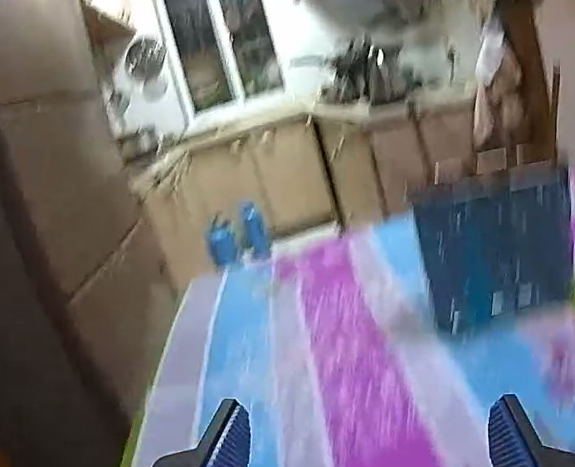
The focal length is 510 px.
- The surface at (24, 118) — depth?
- Close to 831 mm.
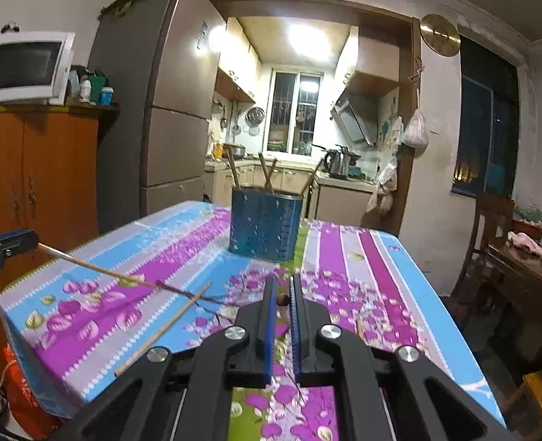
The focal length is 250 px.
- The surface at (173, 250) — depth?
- Close to 516 mm.
